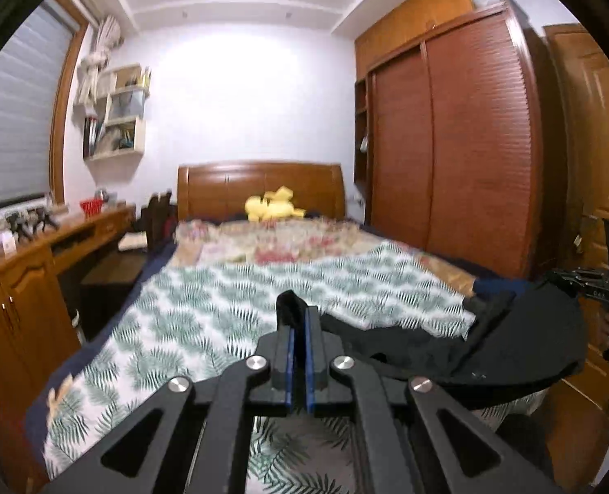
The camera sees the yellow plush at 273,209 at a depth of 76.6 inches.
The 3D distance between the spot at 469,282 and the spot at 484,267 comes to 6.3 inches.
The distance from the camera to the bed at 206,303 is 31.1 inches.
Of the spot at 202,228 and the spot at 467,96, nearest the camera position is the spot at 467,96.
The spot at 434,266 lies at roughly 41.0 inches from the camera.
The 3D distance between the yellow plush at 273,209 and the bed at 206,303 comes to 49.5 inches.
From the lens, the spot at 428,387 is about 2.5 inches away.
